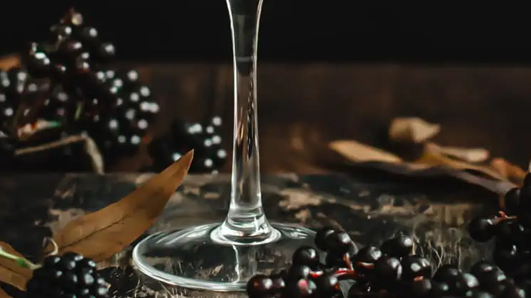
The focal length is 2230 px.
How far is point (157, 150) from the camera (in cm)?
80.8
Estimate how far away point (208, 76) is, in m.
0.88
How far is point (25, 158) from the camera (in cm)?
80.7
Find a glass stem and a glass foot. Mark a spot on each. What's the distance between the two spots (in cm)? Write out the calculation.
Glass stem: at (246, 123), depth: about 71.7 cm
Glass foot: at (214, 257), depth: about 71.3 cm
Offset across the image: about 4.4 cm
Depth offset = 71.7 - 71.3 = 0.4 cm
Total distance = sqrt(offset across the image^2 + depth offset^2) = sqrt(4.4^2 + 0.4^2) = 4.4 cm
